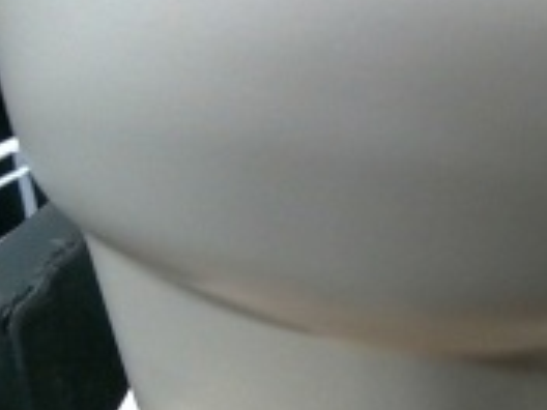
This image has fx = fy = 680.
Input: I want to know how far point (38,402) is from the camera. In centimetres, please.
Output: around 8.1 centimetres
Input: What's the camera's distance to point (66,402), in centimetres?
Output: around 8.5 centimetres
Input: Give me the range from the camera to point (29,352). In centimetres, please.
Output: around 7.9 centimetres
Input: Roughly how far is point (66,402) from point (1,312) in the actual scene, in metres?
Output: around 0.015 metres
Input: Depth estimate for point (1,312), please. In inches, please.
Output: around 3.0 inches
